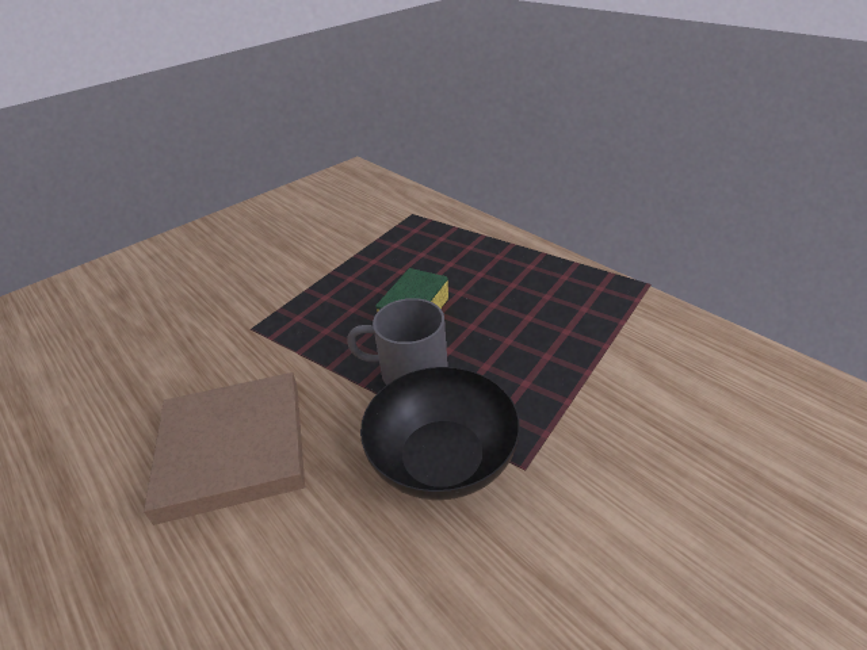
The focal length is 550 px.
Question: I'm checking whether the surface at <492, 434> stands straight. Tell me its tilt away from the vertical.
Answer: 53 degrees.

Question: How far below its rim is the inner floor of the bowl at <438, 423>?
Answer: 49 millimeters.

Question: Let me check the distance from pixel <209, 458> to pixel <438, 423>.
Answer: 245 millimeters.

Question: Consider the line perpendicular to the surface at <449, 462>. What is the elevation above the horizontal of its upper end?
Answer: 90 degrees.

